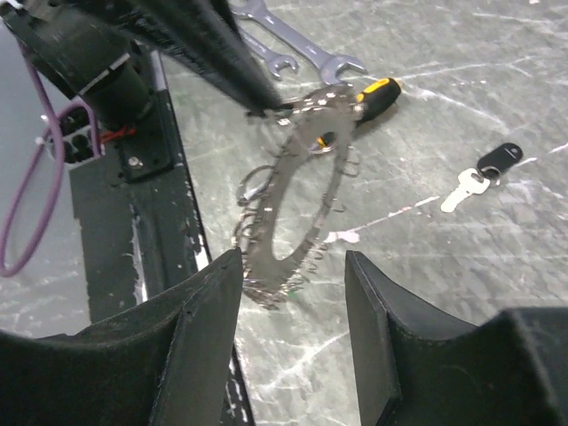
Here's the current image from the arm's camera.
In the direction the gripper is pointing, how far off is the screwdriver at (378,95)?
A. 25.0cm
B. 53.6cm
A
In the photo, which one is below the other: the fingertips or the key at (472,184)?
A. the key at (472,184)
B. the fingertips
B
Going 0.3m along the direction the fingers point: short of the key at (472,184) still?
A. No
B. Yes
A
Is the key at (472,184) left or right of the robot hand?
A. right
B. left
A
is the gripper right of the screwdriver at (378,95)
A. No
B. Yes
A
